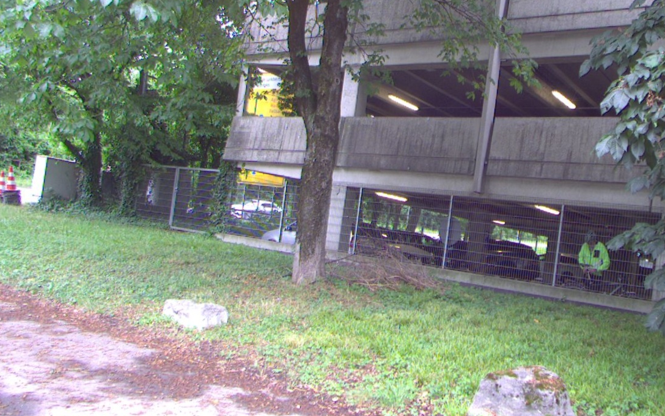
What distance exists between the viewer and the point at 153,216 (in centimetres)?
2365

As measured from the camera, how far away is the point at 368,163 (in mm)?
14240

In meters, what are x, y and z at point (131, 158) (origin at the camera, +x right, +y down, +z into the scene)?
(-6.14, -1.46, 20.33)

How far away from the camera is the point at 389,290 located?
351 inches

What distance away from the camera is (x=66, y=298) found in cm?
764

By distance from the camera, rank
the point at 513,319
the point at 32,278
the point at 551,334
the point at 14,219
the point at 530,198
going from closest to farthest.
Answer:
1. the point at 551,334
2. the point at 513,319
3. the point at 32,278
4. the point at 530,198
5. the point at 14,219

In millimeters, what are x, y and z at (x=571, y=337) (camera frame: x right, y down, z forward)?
(2730, 1430, 6541)

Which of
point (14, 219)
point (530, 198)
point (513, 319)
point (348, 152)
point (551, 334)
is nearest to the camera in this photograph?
point (551, 334)

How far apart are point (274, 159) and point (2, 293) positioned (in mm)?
9029

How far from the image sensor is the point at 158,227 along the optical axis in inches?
754

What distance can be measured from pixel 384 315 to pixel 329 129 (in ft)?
9.74

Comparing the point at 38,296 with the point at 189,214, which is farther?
the point at 189,214

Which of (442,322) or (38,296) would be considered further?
(38,296)

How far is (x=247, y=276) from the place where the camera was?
1017cm

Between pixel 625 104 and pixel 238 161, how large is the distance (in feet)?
46.2

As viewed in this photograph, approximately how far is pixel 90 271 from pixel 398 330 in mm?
5260

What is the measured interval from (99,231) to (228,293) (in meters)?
8.14

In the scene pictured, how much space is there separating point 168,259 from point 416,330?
5.89 metres

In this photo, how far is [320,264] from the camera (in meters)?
9.05

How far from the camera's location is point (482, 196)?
12389 mm

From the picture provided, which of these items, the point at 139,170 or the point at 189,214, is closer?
the point at 139,170

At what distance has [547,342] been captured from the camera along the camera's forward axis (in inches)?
245

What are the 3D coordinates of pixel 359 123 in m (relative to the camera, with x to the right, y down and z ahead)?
(0.68, -1.95, 14.66)
